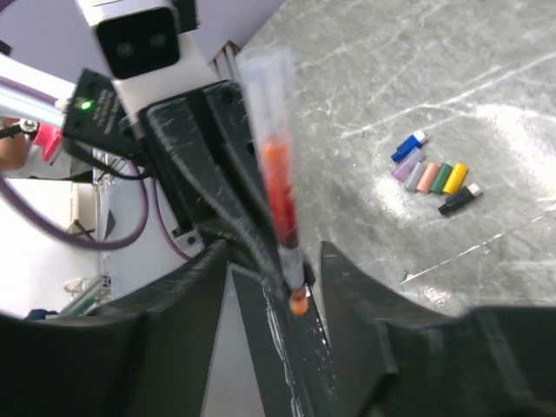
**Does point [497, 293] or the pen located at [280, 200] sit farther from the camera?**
Looks like point [497, 293].

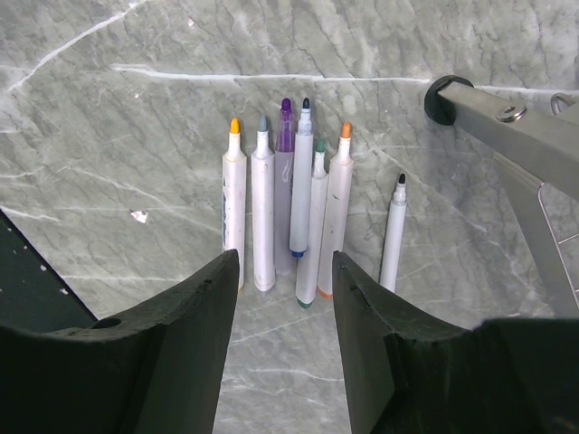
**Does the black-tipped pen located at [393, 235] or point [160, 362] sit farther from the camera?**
Looks like the black-tipped pen located at [393, 235].

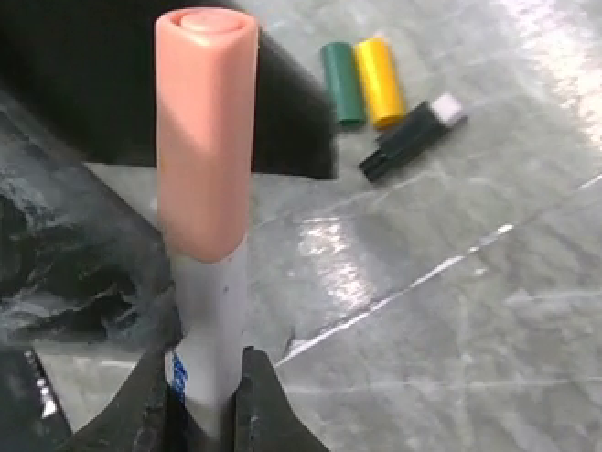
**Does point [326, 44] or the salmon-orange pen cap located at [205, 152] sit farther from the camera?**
Looks like point [326, 44].

